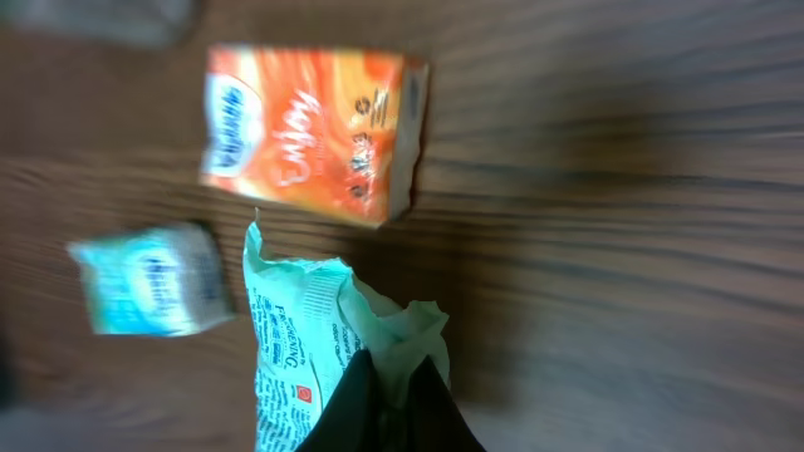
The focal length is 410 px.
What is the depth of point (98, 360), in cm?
28.2
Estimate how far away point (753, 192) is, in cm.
10.6
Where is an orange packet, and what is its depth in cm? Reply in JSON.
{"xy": [317, 111], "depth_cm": 12.5}
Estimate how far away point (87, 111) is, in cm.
22.1
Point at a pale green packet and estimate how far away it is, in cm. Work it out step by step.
Pixel: (152, 278)
Edges: (141, 233), (160, 335)
Span in pixels = √((160 − 141)² + (335 − 233)²) = 104 px
Real span ≈ 5.0 cm
Distance = focal length × real span ÷ span in pixels = 410 × 5.0 ÷ 104 = 19.7 cm
